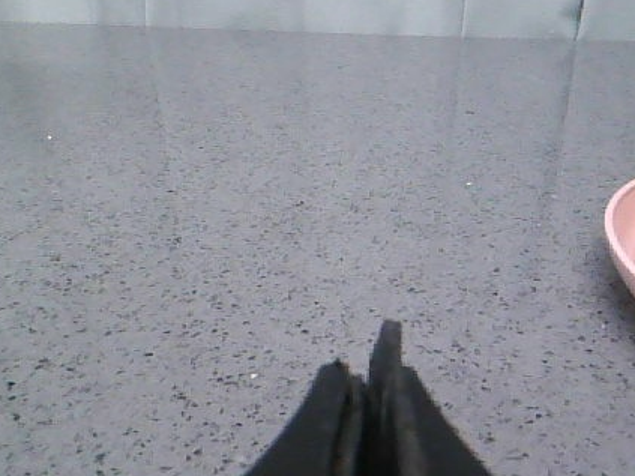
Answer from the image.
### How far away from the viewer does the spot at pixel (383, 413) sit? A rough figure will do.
11 cm

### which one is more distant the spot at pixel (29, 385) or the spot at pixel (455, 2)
the spot at pixel (455, 2)

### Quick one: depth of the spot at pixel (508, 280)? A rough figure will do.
30 cm

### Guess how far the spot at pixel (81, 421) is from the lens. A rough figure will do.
23 cm

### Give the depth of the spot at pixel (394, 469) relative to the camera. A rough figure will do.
9 cm

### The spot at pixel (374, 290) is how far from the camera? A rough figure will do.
29 cm

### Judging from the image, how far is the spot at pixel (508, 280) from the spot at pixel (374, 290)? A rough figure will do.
6 cm

